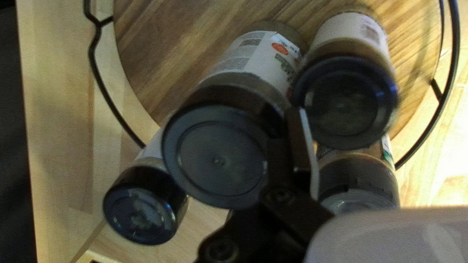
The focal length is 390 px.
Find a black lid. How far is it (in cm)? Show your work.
Location: (343, 87)
Edges: (325, 59), (373, 142)
Size in pixels = √((373 − 325)² + (142 − 59)²) = 96 px
Actual size ≈ 4.2 cm
Distance = focal length × actual size / size in pixels = 390 × 4.2 / 96 = 17.1 cm
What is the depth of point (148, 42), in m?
0.292
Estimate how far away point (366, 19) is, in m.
0.226
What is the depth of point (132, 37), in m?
0.292
